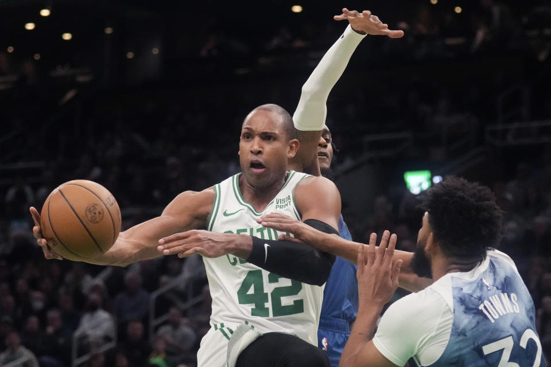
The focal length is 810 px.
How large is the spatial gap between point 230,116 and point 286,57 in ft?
6.33

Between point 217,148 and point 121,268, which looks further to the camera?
point 217,148

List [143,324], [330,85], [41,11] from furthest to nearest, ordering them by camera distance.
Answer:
[41,11] > [143,324] > [330,85]

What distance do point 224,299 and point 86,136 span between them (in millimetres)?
15574

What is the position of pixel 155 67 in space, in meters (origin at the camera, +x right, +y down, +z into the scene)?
(-3.06, -2.98, 20.81)

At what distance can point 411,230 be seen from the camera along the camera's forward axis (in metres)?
11.0

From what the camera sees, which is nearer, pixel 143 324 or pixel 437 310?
pixel 437 310

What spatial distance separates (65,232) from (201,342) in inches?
35.7

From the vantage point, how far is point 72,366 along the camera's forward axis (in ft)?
35.6

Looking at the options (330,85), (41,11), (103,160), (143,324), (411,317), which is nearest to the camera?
(411,317)

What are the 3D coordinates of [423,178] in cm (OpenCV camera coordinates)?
(234, -9, 1281)

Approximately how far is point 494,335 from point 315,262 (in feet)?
3.17

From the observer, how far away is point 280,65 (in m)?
17.6

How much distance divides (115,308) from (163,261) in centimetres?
126

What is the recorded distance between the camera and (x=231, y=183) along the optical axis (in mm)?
4395

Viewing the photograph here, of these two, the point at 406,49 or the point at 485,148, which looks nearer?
the point at 485,148

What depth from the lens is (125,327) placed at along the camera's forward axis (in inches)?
443

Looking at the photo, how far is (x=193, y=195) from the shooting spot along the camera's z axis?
434 cm

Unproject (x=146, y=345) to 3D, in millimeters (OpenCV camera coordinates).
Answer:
(-1588, 1998, 10016)

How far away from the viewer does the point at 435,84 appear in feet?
48.6

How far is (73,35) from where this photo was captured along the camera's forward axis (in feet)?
72.6

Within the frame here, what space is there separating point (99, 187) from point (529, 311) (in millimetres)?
2084

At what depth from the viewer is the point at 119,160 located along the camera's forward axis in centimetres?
1609
